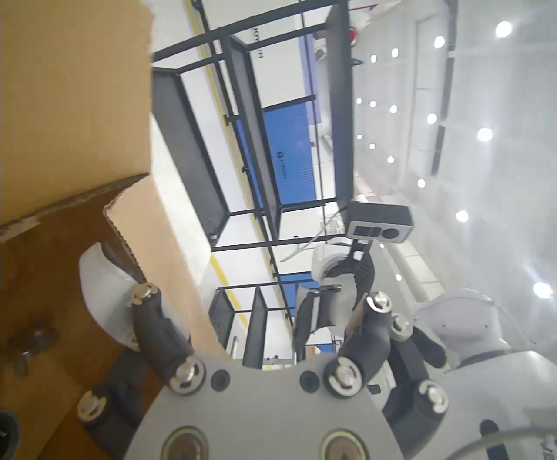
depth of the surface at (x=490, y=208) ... 343.2 cm
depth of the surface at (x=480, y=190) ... 354.9 cm
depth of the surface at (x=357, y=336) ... 6.9 cm
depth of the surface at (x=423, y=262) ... 472.1 cm
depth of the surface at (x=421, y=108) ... 408.2 cm
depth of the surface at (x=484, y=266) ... 373.2 cm
